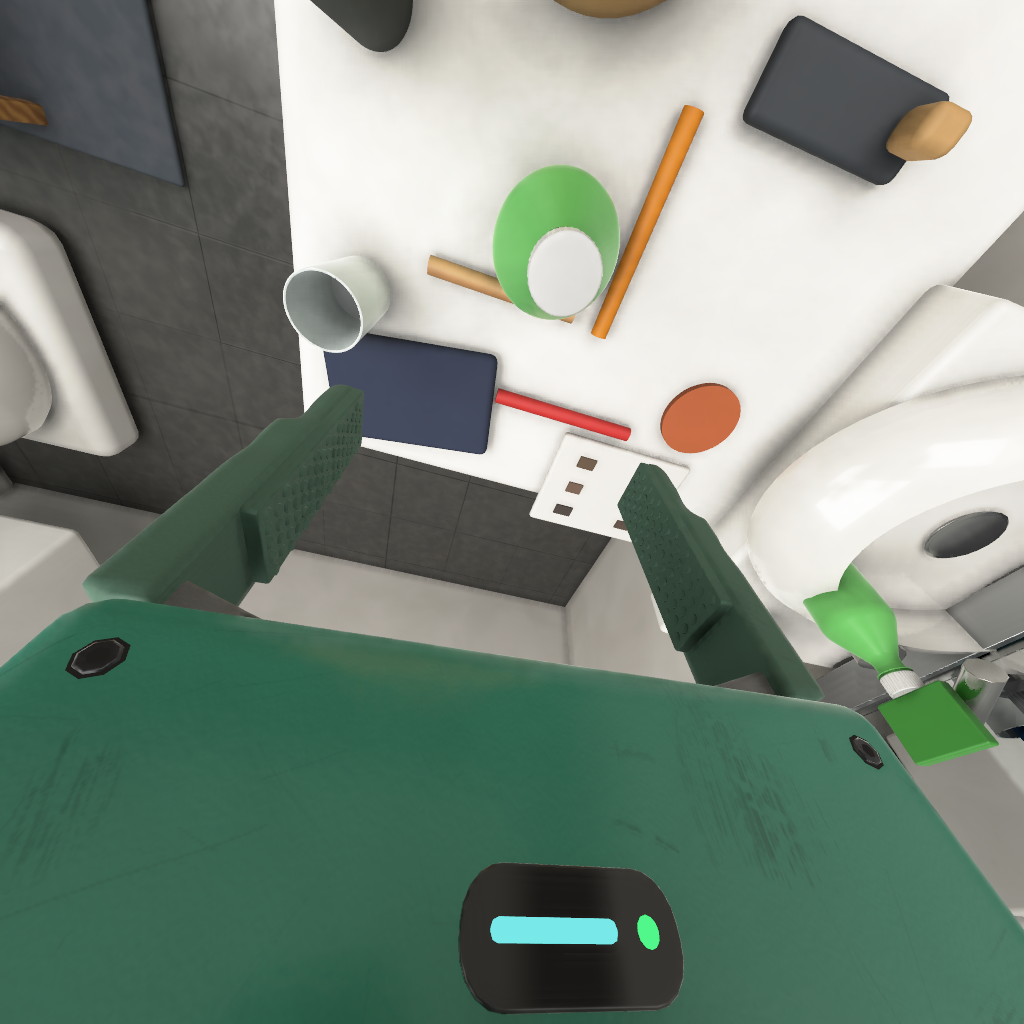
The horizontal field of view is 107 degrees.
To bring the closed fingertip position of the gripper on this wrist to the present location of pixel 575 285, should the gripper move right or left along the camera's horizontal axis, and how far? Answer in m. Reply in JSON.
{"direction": "right", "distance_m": 0.030}

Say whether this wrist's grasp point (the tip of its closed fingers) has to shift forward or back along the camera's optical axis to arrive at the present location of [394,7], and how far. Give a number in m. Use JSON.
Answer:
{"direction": "forward", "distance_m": 0.084}

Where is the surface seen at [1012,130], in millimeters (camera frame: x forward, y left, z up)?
(276, -368, 281)

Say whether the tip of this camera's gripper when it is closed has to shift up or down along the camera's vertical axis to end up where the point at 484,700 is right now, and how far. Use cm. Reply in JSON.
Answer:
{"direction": "down", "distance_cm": 4.4}

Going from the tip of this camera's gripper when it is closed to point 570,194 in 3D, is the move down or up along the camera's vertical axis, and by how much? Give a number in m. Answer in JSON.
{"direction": "up", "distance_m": 0.135}

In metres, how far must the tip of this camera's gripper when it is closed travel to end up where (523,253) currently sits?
0.118

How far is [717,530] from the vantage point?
0.531m

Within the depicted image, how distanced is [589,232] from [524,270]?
1.38 inches

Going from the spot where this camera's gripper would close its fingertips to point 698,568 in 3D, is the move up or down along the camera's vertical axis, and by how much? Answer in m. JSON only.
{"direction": "down", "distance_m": 0.038}

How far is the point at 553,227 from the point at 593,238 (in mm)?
22

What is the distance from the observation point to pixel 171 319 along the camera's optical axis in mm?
1190

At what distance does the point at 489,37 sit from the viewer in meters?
0.257

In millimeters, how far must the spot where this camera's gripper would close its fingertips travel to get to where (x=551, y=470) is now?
339

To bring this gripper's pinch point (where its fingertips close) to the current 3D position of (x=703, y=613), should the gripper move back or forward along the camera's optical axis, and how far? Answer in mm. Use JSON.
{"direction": "back", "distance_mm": 48}

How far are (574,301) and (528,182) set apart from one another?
89mm

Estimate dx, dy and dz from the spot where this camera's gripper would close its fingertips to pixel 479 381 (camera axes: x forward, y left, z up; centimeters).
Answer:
(25.2, 3.1, 11.6)

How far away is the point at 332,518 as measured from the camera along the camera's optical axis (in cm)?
173.1

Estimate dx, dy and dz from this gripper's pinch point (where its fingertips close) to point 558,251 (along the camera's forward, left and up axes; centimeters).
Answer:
(0.9, -2.2, 8.4)

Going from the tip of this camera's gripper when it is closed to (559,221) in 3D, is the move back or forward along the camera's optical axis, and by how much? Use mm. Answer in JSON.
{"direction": "forward", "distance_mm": 34}

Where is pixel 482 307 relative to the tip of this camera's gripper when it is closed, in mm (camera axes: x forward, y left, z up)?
(222, 26, 177)
